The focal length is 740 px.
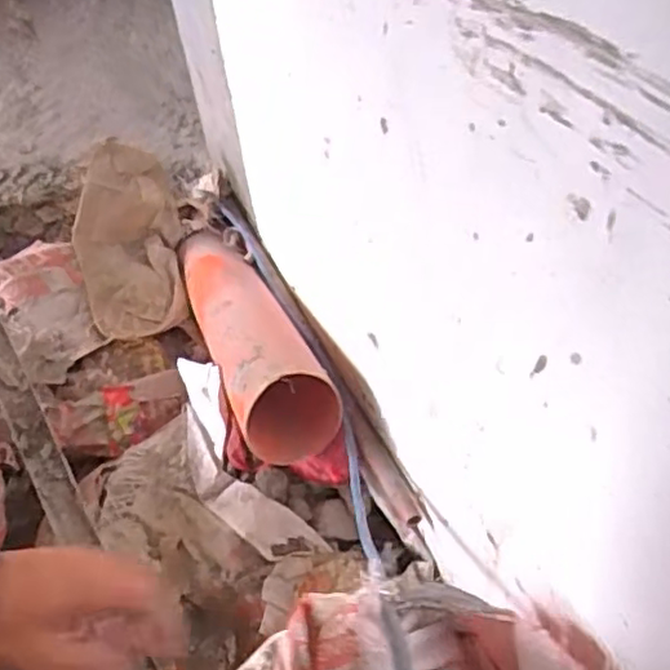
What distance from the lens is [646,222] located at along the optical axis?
26.0cm

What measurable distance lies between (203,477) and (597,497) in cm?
55.2

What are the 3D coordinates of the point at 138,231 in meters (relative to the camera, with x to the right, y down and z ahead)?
(-0.299, -0.157, 1.129)

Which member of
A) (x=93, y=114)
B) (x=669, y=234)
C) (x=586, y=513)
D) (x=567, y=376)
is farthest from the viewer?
(x=93, y=114)

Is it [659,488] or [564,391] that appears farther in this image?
[564,391]

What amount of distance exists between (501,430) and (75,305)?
28.12 inches

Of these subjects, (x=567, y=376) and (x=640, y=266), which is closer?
(x=640, y=266)

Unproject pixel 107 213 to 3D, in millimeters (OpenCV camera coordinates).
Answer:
(-341, -182, 1112)

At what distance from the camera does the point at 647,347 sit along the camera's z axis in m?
0.291

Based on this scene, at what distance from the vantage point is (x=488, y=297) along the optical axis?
1.361 ft

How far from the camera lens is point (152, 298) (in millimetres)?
1040

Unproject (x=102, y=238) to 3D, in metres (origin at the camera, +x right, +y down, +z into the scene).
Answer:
(-0.355, -0.148, 1.129)

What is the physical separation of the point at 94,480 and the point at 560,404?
695 mm

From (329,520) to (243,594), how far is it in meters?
0.119

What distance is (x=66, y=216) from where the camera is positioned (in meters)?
1.379

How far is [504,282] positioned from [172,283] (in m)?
0.775

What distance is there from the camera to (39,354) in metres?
0.968

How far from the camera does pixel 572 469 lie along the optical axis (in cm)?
40.2

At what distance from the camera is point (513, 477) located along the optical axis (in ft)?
1.595

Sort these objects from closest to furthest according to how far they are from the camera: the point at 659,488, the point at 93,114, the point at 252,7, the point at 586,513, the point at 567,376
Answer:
the point at 659,488 < the point at 567,376 < the point at 586,513 < the point at 252,7 < the point at 93,114

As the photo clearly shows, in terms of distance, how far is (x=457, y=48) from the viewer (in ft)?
1.105

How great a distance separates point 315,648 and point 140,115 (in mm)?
1374

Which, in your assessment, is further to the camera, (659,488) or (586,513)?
(586,513)
